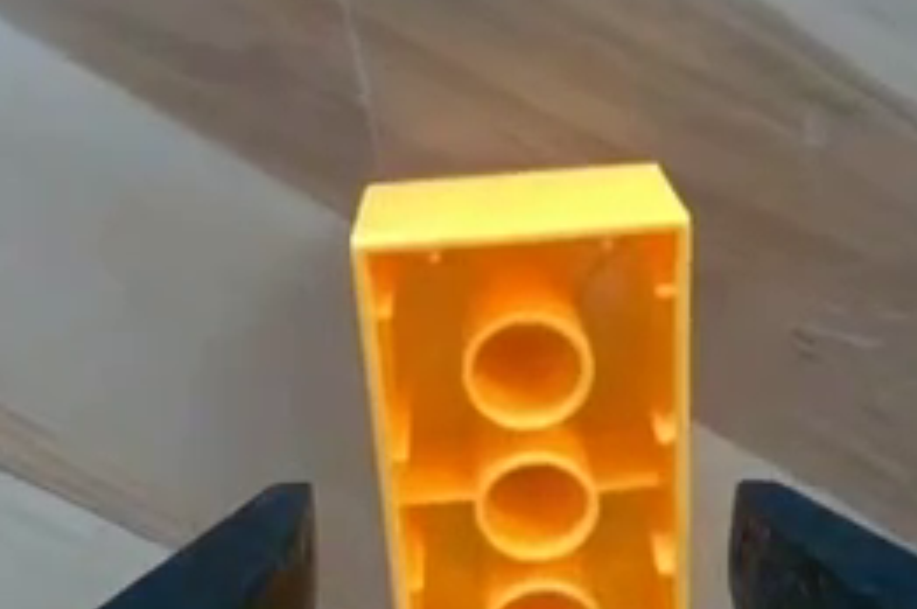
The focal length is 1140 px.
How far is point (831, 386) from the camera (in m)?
0.137
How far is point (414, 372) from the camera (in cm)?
11.4
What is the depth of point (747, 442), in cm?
14.0
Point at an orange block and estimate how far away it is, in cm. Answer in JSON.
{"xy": [519, 267], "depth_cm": 10.9}
